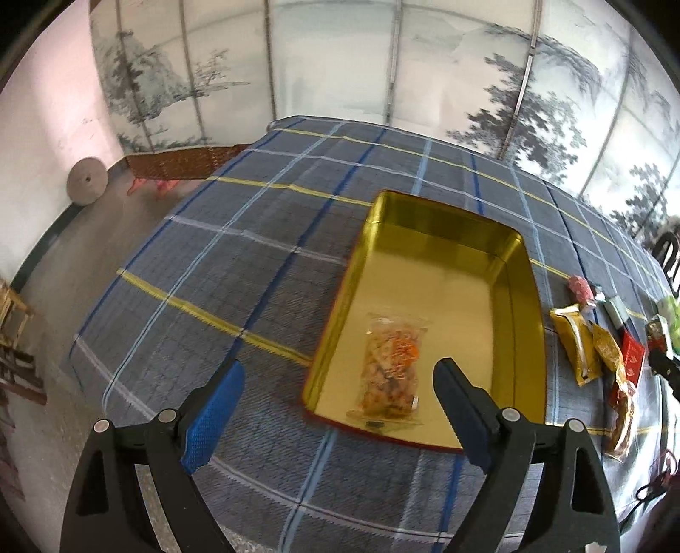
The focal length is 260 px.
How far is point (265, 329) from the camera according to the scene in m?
0.22

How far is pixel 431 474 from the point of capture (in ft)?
0.49

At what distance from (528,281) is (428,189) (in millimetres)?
216

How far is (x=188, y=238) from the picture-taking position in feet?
0.94

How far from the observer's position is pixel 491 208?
0.35 metres

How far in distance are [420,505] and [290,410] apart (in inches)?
4.90

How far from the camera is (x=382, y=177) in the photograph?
1.231 feet

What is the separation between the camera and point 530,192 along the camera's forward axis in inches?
15.87

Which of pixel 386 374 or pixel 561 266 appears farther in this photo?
pixel 561 266

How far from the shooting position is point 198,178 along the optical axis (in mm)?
1407

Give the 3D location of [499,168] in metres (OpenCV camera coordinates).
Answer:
(0.354, -0.266, 0.454)

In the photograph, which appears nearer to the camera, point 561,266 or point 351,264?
point 351,264

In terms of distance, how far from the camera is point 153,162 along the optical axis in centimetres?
133.3

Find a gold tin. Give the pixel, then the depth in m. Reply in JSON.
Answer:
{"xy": [517, 323], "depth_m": 0.218}

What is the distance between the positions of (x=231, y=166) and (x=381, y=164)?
26.1cm

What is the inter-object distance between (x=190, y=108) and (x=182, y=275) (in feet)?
4.40

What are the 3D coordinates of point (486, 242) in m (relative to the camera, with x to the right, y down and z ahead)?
(0.174, -0.055, 0.271)
